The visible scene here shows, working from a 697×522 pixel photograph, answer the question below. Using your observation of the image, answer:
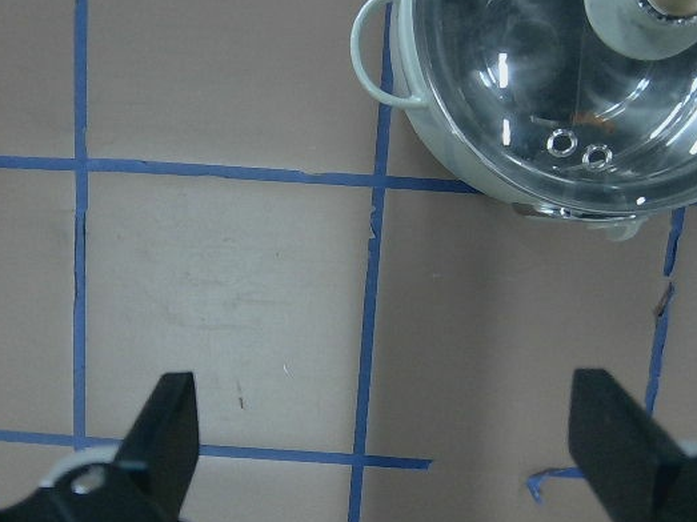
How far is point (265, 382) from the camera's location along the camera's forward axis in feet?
1.723

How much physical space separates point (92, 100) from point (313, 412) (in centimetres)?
31.0

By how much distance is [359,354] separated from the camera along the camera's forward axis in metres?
0.521

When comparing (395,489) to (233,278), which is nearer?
(233,278)

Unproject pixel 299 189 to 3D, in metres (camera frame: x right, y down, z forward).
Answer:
(-0.039, -0.057, 0.496)

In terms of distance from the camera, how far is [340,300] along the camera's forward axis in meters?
0.513

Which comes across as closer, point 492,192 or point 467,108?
point 467,108

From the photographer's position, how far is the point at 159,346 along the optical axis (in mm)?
519

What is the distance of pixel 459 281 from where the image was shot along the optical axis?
0.510 meters

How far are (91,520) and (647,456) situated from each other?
0.300 ft

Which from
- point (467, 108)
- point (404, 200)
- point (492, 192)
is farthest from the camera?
point (404, 200)

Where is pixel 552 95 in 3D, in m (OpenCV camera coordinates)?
(0.132, -0.108, 0.403)

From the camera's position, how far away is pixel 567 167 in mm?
372

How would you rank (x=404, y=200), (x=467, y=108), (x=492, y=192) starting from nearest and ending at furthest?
1. (x=467, y=108)
2. (x=492, y=192)
3. (x=404, y=200)

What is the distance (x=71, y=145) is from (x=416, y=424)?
1.189ft

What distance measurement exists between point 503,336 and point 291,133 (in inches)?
9.40

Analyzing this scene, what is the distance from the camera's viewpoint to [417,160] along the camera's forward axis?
493 mm

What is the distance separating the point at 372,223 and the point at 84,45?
0.264m

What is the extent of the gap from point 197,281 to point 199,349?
0.058 m

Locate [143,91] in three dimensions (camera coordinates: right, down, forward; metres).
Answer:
(-0.161, -0.133, 0.481)

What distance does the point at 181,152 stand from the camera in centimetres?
49.0

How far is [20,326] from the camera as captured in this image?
0.515 m

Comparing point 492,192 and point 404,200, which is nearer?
point 492,192
